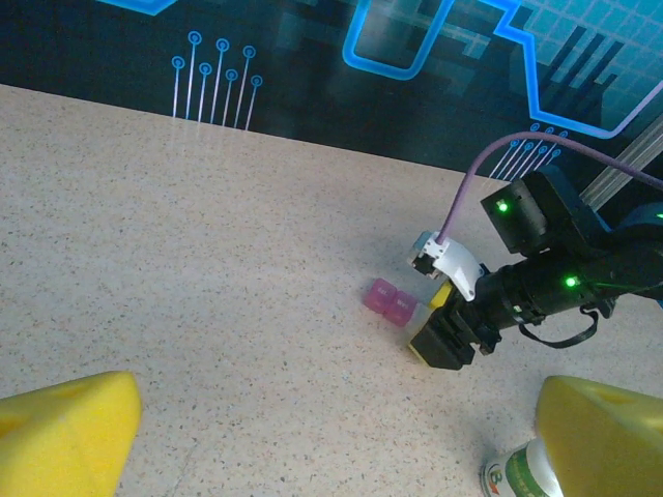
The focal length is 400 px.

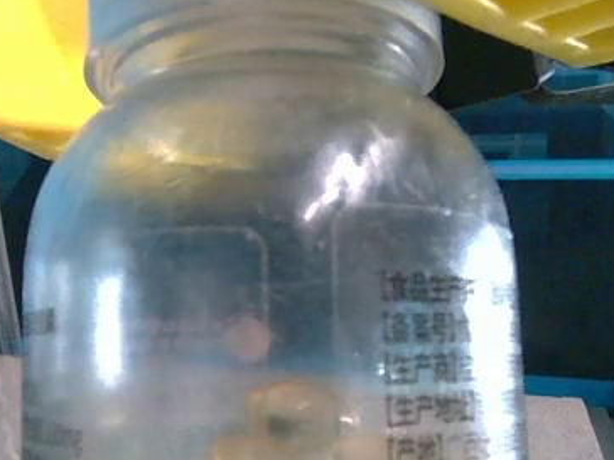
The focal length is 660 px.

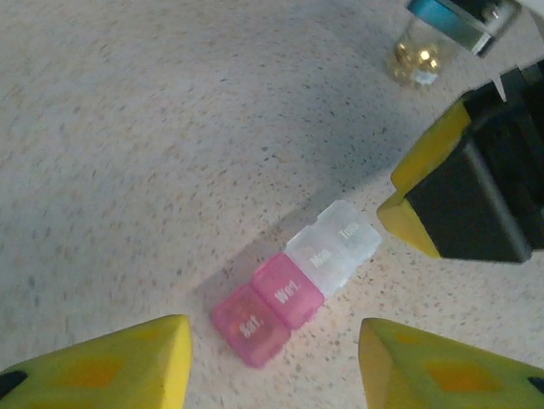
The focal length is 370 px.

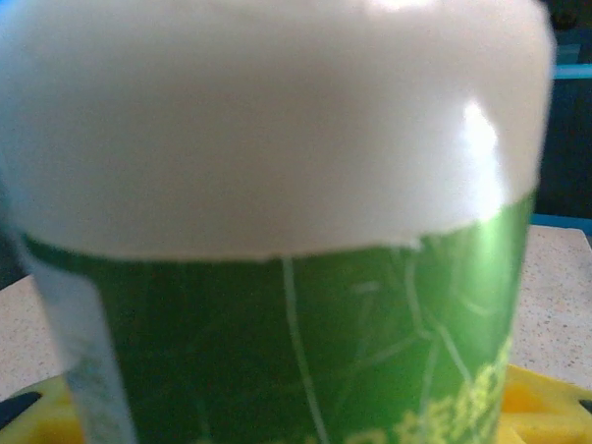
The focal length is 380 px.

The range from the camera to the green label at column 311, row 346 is 0.047 metres.
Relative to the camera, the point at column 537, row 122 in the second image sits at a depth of 0.633 metres.
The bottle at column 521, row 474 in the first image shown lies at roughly 0.346 metres from the camera.
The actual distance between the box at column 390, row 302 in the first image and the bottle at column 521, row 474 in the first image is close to 0.209 metres.
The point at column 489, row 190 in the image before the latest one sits 0.153 metres from the camera.
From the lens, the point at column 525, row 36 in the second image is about 0.075 metres away.
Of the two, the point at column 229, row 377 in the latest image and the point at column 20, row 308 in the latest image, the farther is the point at column 20, row 308 in the latest image.
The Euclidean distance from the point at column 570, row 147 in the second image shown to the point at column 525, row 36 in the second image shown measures 0.602 metres.
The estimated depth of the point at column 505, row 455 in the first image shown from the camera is 0.376 metres.
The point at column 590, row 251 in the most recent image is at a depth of 0.479 metres.
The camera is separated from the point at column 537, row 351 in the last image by 0.339 metres.
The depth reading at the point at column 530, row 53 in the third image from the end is 0.119 metres.
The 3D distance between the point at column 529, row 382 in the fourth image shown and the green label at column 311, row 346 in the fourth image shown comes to 0.045 metres.
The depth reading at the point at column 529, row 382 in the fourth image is 0.066 metres.
